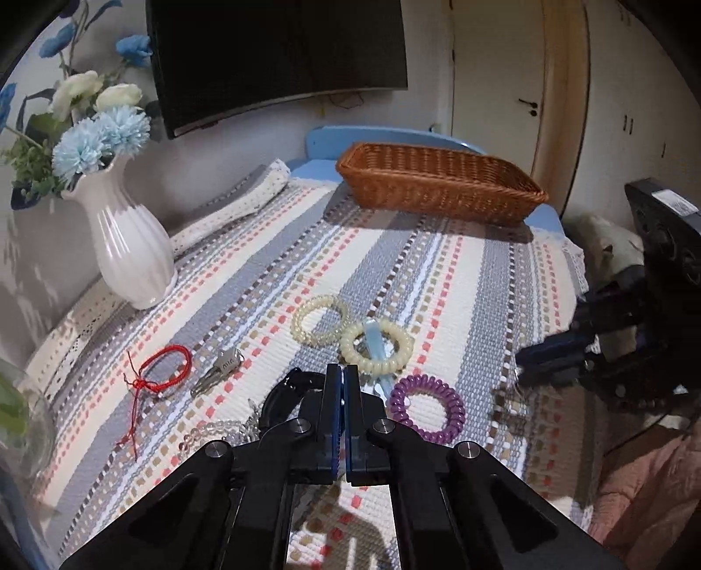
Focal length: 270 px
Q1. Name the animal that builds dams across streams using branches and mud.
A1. The beaver

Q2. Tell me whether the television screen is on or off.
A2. It looks off.

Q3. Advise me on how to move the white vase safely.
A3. Grip it gently around the body and keep it upright so that it doesn't tip over or break.

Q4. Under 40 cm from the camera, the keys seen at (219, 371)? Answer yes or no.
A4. yes

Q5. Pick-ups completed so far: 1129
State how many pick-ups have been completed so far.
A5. So far, 1129 pick-ups have been completed.

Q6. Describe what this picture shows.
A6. A dark gripper reaches over a table with a striped cloth, which holds a wicker basket, a white vase of flowers, keys and several bracelet-like loops.

